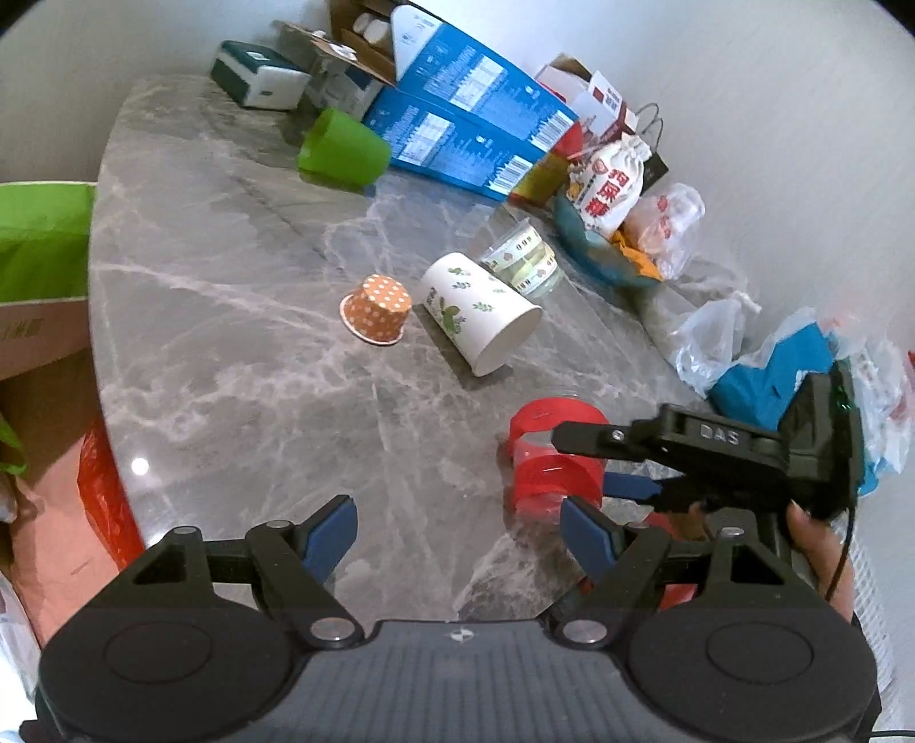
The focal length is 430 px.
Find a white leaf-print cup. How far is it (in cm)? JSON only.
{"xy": [481, 312], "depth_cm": 29.0}
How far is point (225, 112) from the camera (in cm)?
35.6
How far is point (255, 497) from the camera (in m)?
0.18
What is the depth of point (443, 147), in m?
0.49
